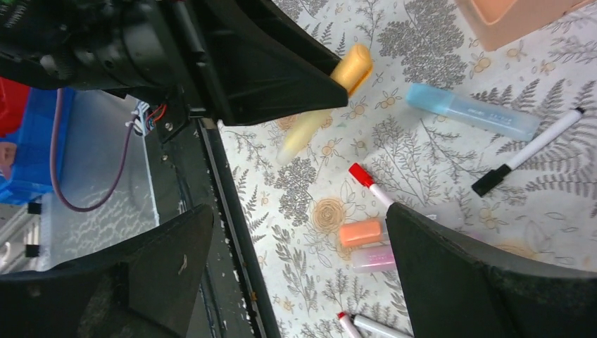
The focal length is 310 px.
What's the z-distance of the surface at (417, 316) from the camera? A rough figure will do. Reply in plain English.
Close to 11 centimeters.
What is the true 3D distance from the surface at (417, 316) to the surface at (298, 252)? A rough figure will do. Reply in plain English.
Roughly 25 centimeters.
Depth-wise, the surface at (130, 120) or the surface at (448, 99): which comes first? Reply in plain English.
The surface at (448, 99), by the look of it.
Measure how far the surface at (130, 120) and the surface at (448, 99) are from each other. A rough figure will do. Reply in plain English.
Somewhere around 57 centimeters.
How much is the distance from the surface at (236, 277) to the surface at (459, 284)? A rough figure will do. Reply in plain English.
It comes to 34 centimeters.
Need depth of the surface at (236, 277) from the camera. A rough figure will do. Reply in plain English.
It's 39 centimeters away.
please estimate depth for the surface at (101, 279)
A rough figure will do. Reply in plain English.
Around 7 centimeters.
